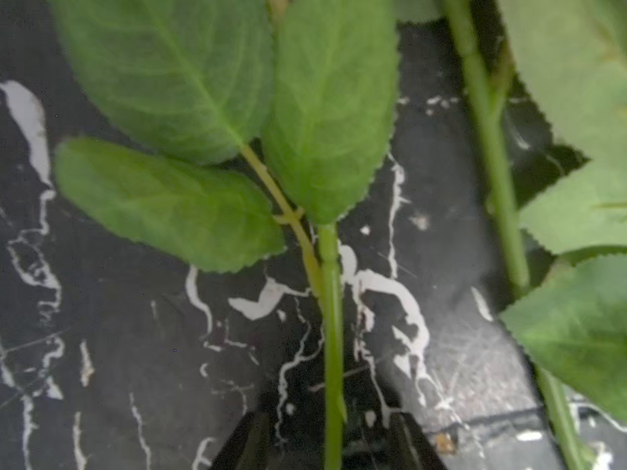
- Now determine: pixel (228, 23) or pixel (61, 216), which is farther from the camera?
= pixel (61, 216)
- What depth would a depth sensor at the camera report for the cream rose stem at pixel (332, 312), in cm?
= 7.9
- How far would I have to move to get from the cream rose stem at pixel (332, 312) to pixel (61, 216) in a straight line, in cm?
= 7.5
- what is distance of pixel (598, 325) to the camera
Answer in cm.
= 7.3
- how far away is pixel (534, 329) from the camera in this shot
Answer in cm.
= 7.6
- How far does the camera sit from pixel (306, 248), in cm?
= 8.2
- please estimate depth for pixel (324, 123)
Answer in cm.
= 6.6
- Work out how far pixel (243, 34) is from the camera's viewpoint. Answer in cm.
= 6.5
